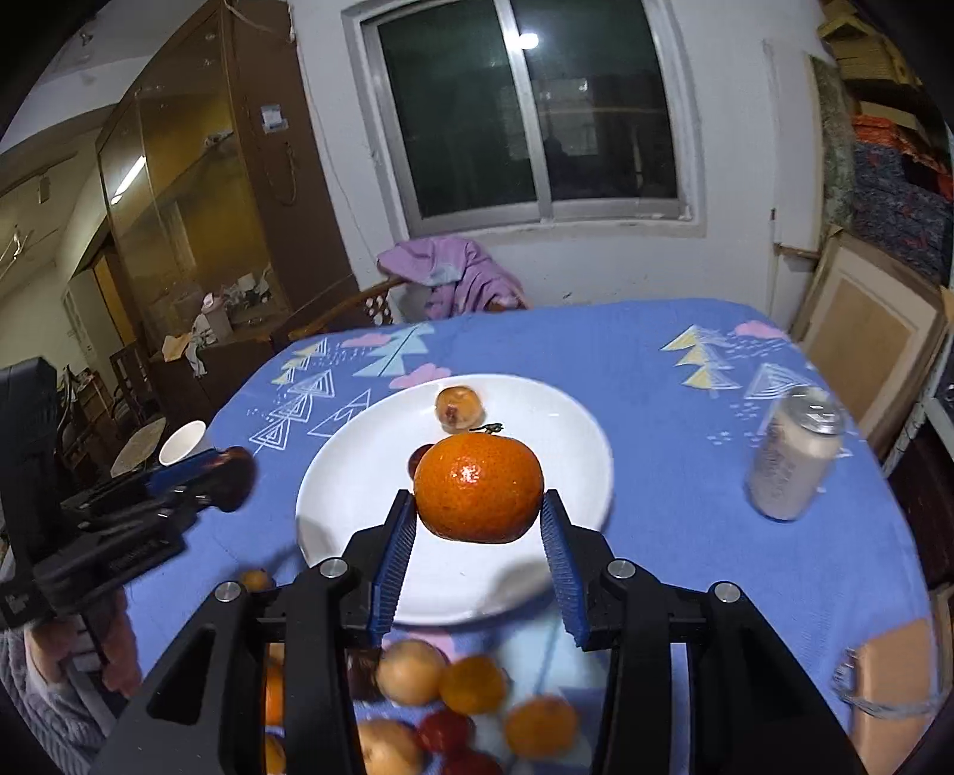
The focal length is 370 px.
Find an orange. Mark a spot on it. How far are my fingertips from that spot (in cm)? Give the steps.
Where the fingertips would meet: at (482, 508), depth ≈ 12.9 cm
Orange: at (478, 485), depth ≈ 10.9 cm
Forward = object depth - fingertip depth = 10.9 - 12.9 = -2.0 cm
Right of the fingertips ≈ -0.1 cm
Down from the fingertips ≈ -1.3 cm
Distance = sqrt(forward^2 + right^2 + down^2) = sqrt((-2.0)^2 + (-0.1)^2 + (-1.3)^2) = 2.4 cm
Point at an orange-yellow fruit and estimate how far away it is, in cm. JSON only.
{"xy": [471, 684], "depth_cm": 15.2}
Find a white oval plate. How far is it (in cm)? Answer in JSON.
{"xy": [356, 474], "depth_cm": 33.0}
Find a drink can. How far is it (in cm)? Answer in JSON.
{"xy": [783, 493], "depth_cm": 19.1}
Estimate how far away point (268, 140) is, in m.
0.823
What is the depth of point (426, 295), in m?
1.356
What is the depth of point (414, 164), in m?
1.231
